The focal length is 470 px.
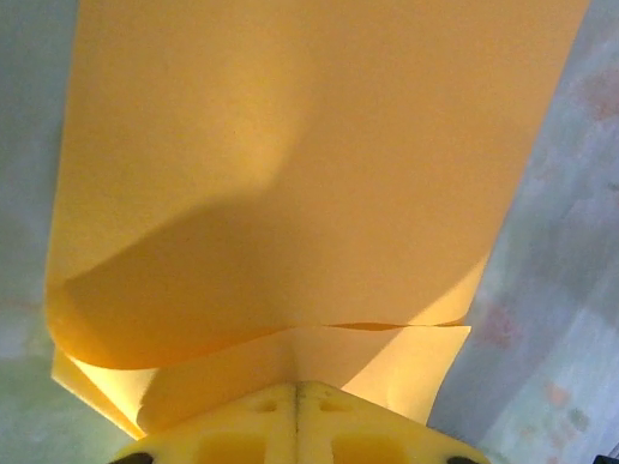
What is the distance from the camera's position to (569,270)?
7.79 inches

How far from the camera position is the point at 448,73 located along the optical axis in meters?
0.098

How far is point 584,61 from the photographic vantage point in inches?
5.86

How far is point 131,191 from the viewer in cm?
5.9

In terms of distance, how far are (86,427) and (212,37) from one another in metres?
0.056

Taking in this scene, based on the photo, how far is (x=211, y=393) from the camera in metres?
0.077

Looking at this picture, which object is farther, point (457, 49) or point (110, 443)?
point (457, 49)

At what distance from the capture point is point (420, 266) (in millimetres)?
112

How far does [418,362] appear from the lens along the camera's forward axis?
0.123 metres

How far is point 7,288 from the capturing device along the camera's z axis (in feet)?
0.173

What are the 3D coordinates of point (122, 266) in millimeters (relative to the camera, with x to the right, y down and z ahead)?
(-25, 5, 61)

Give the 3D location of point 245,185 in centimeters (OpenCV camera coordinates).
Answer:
(-1.0, -0.7, 7.1)

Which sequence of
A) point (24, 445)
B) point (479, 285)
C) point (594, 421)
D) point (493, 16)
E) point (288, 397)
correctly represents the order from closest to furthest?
point (24, 445)
point (288, 397)
point (493, 16)
point (479, 285)
point (594, 421)

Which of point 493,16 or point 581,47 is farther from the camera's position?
point 581,47

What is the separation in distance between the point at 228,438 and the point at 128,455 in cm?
1.5

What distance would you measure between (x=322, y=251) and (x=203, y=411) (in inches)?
1.35

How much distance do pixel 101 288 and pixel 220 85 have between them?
0.031 meters

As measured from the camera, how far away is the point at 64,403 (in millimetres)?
61

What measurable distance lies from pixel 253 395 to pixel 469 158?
2.91 inches

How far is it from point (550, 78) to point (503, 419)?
13.4 cm

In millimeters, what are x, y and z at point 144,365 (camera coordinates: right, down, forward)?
(-24, 19, 67)

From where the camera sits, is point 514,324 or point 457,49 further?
point 514,324

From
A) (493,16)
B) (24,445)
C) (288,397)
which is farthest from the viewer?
(493,16)
